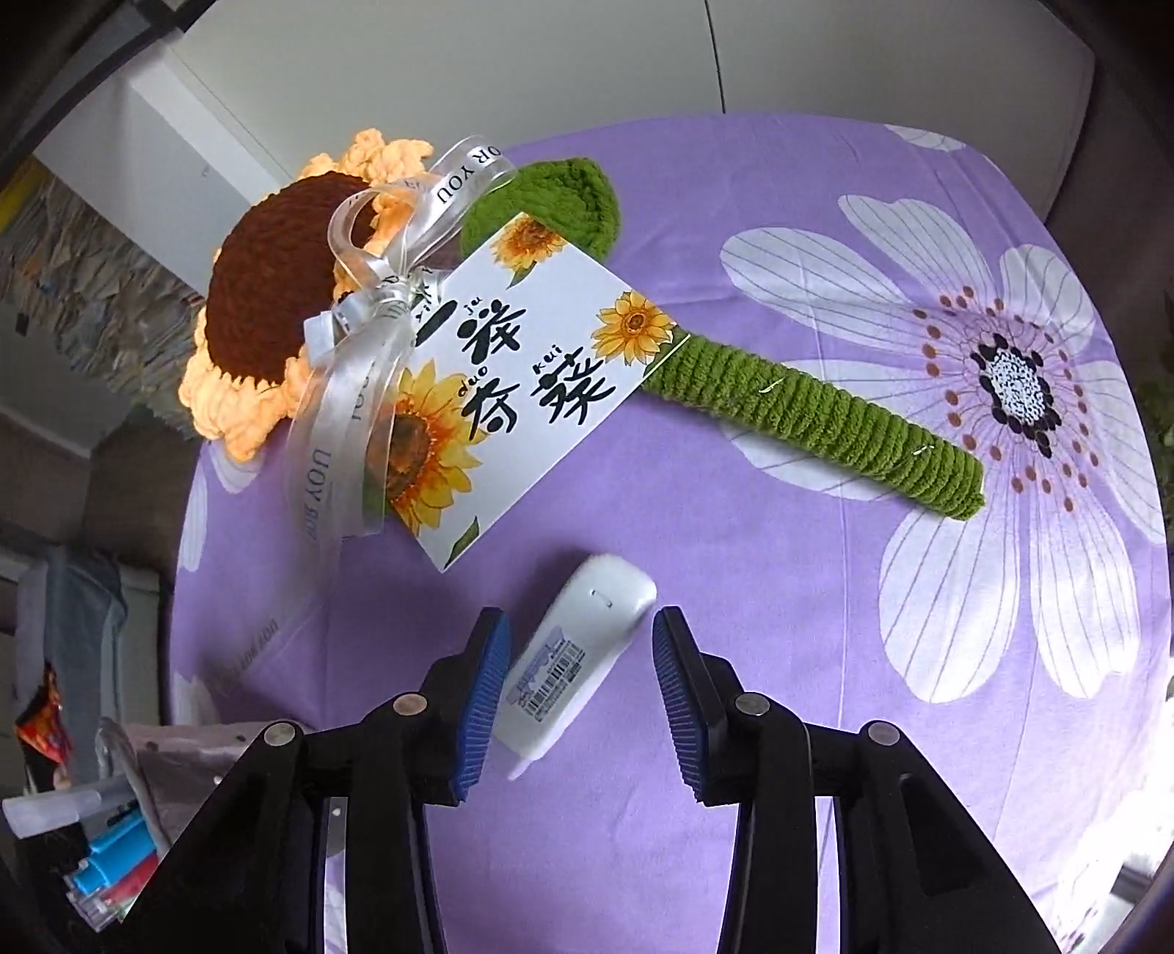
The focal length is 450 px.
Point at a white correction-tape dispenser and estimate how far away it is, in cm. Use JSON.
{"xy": [575, 665], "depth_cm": 12.1}
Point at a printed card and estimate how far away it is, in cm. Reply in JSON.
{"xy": [513, 382], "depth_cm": 14.2}
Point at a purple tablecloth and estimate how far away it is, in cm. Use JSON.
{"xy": [771, 588], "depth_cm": 12.9}
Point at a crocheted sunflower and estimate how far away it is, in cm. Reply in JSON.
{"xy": [271, 301], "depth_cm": 15.8}
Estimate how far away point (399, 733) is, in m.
0.067
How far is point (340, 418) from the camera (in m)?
0.125
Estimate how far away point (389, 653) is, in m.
0.157
